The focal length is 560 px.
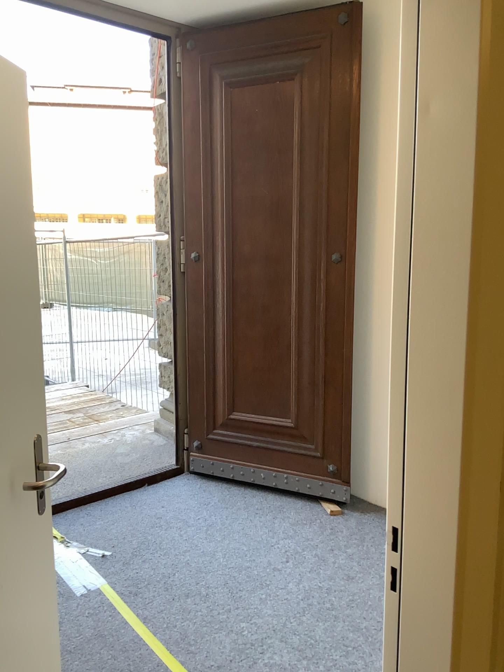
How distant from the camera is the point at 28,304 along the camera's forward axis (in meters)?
1.35

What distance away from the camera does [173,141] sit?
11.7 feet

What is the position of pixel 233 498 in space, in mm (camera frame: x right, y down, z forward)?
(-109, 1069, 3504)

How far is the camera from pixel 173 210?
3631 mm

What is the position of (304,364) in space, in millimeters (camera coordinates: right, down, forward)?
(322, 218, 3352)

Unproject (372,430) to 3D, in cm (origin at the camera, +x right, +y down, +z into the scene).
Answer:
(74, 62, 340)

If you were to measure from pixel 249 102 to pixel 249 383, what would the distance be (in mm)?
1713

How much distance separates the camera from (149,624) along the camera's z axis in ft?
7.55

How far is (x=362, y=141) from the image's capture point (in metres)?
3.27

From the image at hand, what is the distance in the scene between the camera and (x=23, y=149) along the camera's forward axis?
1284 mm

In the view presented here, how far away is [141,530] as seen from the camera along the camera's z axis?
311 cm

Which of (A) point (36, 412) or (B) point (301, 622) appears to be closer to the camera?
(A) point (36, 412)

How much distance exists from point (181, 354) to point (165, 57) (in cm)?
190

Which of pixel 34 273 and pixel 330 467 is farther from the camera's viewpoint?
pixel 330 467

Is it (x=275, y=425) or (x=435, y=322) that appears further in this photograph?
(x=275, y=425)

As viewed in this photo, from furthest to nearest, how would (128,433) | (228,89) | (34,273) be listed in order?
1. (128,433)
2. (228,89)
3. (34,273)

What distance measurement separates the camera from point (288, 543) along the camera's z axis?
2.97 metres

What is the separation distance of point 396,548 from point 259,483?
8.79 ft

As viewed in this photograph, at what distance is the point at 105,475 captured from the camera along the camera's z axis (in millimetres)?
3768

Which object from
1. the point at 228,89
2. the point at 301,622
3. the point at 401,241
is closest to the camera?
the point at 401,241

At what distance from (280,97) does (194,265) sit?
1.15 meters

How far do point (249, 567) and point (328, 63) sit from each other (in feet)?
8.82

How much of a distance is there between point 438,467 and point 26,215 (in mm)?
1071
